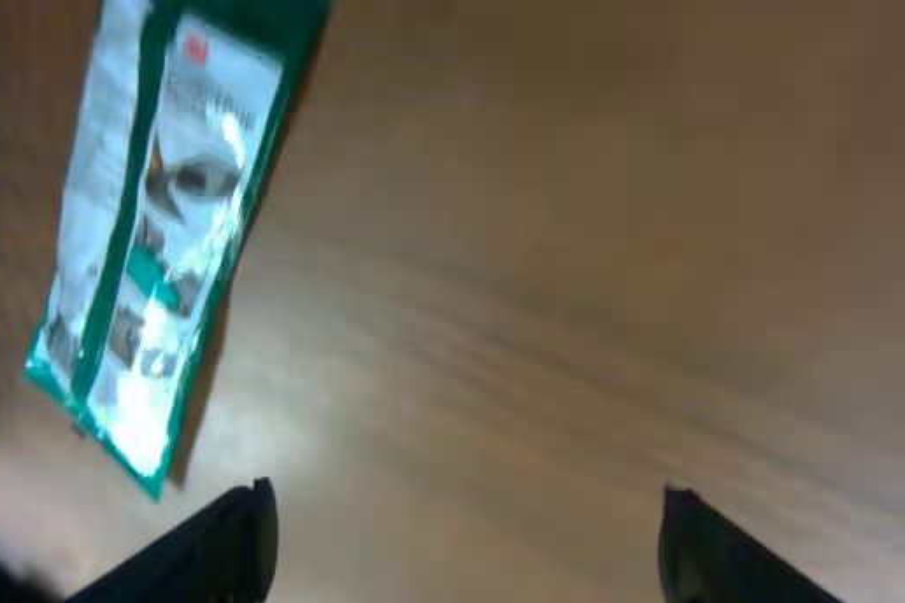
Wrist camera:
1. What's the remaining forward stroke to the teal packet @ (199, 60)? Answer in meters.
0.215 metres
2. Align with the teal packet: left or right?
left
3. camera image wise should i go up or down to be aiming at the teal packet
up
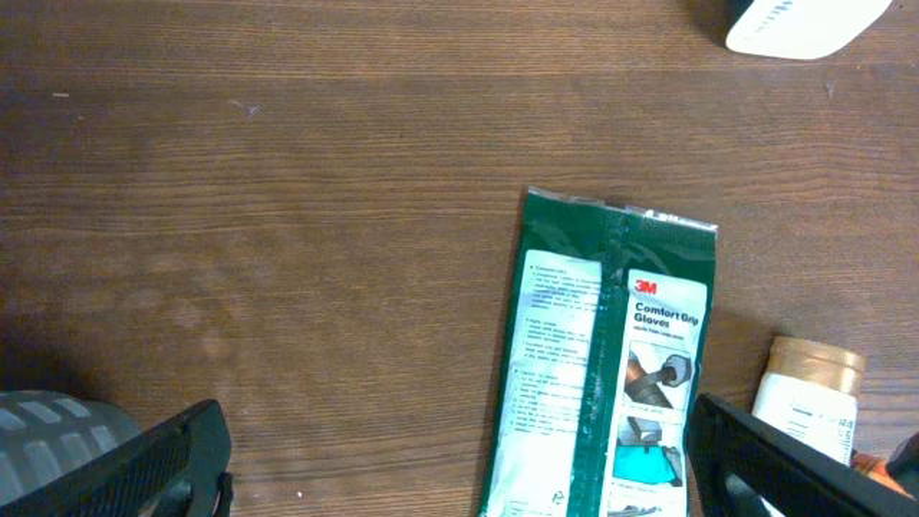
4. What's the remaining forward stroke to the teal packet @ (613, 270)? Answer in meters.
0.211 metres
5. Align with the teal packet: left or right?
right
